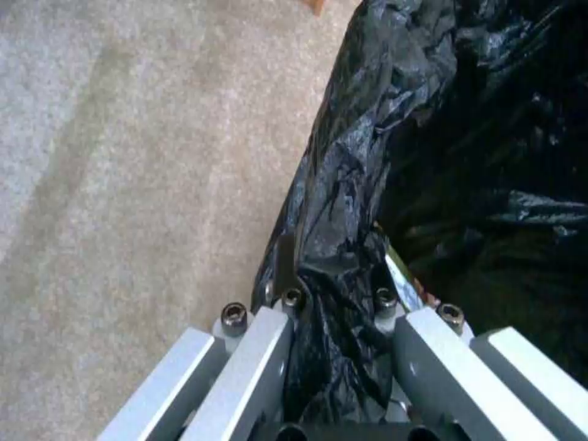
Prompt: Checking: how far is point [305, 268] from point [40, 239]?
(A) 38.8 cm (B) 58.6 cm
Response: (A)

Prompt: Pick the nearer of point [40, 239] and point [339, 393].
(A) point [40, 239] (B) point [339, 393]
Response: (B)

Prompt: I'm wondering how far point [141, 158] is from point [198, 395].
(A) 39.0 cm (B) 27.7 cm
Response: (A)

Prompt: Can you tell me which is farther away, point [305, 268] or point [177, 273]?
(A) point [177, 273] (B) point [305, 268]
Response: (A)

